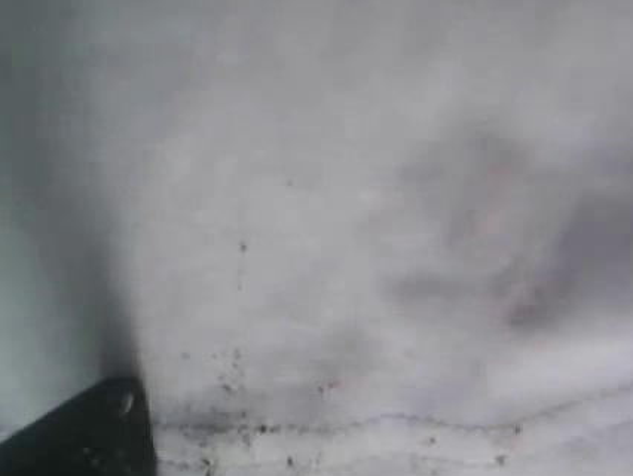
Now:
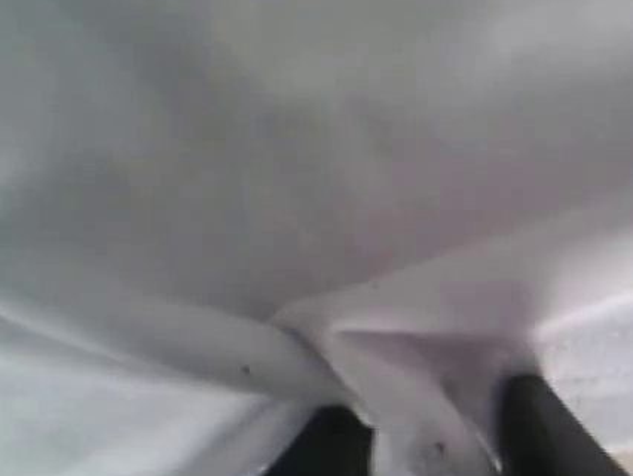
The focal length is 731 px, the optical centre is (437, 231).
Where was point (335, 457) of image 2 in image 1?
on the gripper
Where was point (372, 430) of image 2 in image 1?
on the gripper
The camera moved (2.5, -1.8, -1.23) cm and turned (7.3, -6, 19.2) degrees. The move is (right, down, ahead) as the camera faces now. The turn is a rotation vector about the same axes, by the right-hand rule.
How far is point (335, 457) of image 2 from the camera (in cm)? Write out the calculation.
Match in image 1: it moves with the camera, so can't triangulate
Depth by eye ≈ 9.0 cm
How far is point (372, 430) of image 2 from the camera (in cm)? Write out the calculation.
Match in image 1: it moves with the camera, so can't triangulate
Depth by eye ≈ 10.4 cm
